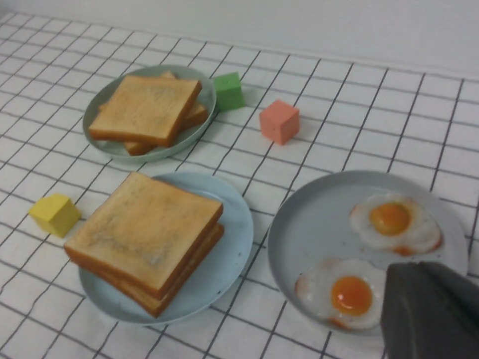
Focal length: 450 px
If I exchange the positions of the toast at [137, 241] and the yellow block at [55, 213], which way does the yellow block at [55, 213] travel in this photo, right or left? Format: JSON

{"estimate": "right"}

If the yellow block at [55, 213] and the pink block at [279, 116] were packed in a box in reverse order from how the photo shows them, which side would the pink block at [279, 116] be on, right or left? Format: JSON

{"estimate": "left"}

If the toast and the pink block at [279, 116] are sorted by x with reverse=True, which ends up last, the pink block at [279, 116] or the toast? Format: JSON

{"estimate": "the toast"}

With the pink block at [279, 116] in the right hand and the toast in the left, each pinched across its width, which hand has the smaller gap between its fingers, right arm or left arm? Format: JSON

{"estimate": "right arm"}

